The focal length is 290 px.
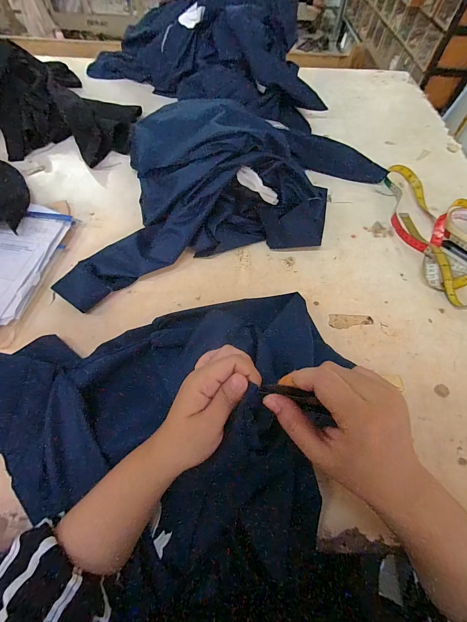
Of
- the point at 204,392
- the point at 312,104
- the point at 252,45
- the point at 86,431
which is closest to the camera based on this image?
the point at 204,392

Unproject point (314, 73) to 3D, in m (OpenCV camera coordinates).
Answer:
(0.236, -0.696, 0.841)

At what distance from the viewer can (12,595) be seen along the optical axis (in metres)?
0.220

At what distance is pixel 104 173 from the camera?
0.612 meters

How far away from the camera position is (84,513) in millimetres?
236

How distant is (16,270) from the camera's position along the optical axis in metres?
0.434

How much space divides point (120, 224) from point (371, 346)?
1.548 ft

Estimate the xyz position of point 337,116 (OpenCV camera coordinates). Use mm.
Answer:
(273, -513, 755)

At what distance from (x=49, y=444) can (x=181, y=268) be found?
29.0 cm

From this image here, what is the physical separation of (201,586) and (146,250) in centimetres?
42.1

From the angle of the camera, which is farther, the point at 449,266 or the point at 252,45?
the point at 252,45

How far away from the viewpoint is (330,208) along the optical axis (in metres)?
0.561

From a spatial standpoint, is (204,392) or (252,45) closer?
(204,392)

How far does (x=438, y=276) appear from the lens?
449mm

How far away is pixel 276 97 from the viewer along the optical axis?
0.673m

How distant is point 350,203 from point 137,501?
59.1 cm

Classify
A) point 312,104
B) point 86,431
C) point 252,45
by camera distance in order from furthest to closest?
point 312,104 → point 252,45 → point 86,431

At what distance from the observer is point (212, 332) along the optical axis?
0.371 m

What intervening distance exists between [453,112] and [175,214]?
2.051m

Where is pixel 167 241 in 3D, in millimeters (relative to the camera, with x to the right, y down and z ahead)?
(-106, -112, 461)

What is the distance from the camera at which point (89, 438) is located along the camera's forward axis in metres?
0.307

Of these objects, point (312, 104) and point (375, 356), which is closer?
point (375, 356)

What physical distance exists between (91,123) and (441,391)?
0.823 meters
